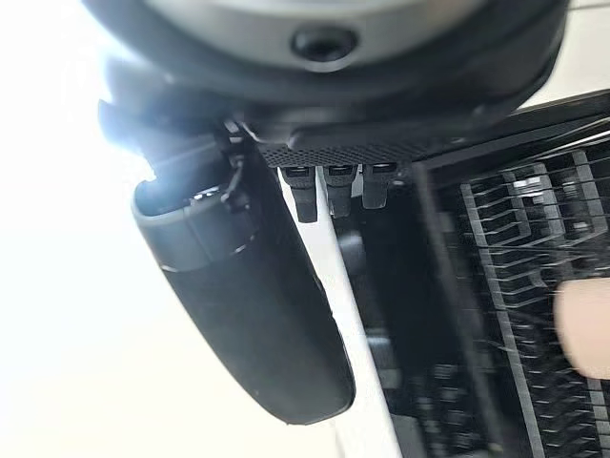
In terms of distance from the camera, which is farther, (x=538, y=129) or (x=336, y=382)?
(x=538, y=129)

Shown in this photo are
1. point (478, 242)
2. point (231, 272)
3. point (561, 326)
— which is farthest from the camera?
point (478, 242)

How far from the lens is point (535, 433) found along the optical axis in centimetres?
33.5

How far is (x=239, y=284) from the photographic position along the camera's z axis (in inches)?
2.47

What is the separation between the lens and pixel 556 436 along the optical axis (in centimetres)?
33.7

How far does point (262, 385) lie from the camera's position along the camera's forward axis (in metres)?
0.079

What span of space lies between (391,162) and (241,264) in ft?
0.208

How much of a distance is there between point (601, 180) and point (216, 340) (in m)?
0.408

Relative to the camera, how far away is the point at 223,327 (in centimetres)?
6.8

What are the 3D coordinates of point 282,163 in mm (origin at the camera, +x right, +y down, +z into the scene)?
(-6, -23, 88)

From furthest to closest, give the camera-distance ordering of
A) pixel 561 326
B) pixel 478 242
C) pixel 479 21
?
1. pixel 478 242
2. pixel 561 326
3. pixel 479 21

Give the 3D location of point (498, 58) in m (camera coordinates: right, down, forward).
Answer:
(0.032, -0.029, 0.047)

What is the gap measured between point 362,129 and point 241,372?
67 millimetres

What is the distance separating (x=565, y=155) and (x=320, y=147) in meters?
0.370

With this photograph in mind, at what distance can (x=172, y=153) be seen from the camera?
0.056m

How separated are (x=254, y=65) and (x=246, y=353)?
0.206ft

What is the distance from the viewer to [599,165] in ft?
0.957

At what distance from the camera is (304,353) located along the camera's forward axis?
7.6cm

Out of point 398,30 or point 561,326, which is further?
point 561,326

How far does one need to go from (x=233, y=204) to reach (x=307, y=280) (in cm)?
2.8

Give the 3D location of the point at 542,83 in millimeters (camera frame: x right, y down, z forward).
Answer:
(51, -33, 60)

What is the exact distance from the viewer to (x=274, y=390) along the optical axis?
3.16 inches

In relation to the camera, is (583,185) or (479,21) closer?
(479,21)
